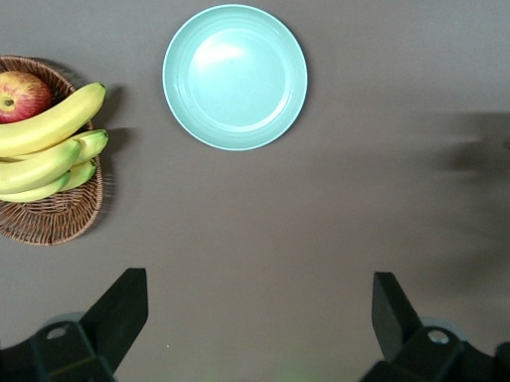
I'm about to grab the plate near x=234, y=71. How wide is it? Close to 197 millimetres.
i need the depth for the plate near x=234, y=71 The plate near x=234, y=71 sits about 543 millimetres away.
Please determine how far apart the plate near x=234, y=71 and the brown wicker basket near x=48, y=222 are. Around 370 millimetres, point to point.
